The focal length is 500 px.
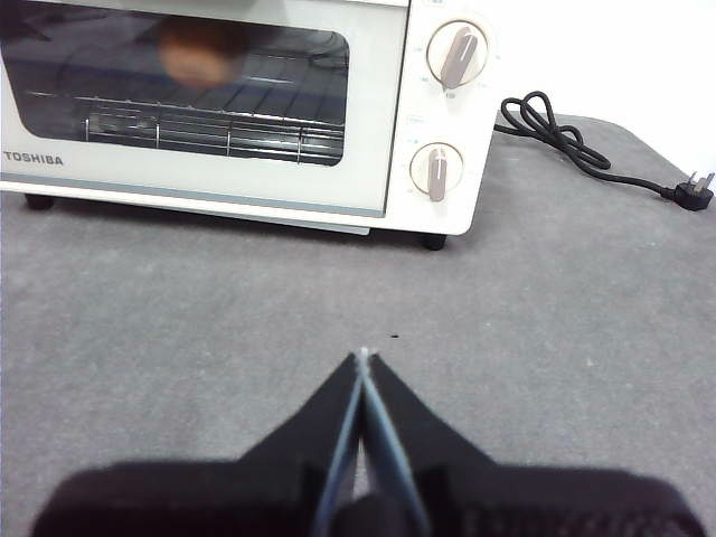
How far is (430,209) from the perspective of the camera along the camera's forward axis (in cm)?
36.6

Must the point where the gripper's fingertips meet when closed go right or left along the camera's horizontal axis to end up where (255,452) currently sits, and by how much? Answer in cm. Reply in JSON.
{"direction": "left", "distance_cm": 1.8}

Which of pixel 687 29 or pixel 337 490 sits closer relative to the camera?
pixel 337 490

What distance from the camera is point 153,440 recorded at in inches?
9.46

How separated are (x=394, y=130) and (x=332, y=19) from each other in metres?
0.077

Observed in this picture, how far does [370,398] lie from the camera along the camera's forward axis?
0.106 m

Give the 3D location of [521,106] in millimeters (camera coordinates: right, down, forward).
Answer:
(188, -194, 614)

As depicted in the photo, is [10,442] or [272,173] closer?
[10,442]

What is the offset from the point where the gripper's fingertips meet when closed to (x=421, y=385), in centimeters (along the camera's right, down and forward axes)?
(3.1, 4.1, 15.3)

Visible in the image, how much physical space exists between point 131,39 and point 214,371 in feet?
0.686

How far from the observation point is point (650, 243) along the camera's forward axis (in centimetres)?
45.6

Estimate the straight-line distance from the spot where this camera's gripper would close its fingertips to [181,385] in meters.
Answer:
0.171

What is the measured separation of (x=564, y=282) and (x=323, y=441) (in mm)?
345

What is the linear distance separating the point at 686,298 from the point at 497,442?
230 millimetres

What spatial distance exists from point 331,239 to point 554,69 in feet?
1.703

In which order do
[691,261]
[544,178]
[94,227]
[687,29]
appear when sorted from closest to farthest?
1. [94,227]
2. [691,261]
3. [544,178]
4. [687,29]

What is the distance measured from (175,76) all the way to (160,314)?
15.2 cm

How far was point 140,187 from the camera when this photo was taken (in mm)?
363

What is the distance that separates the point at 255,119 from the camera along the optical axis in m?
0.337

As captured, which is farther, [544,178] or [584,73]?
[584,73]

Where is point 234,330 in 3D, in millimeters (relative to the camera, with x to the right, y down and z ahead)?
(-81, 39, 308)

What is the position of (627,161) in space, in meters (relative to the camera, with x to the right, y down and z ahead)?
(0.322, -0.131, 0.629)

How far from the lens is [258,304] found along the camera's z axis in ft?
1.081

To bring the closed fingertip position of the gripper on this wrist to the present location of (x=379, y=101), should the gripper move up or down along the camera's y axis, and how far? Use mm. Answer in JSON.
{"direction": "up", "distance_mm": 133}

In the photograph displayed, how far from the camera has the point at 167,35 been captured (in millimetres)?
309

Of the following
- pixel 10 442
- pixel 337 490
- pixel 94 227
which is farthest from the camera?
pixel 94 227

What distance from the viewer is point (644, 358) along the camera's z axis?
0.326 meters
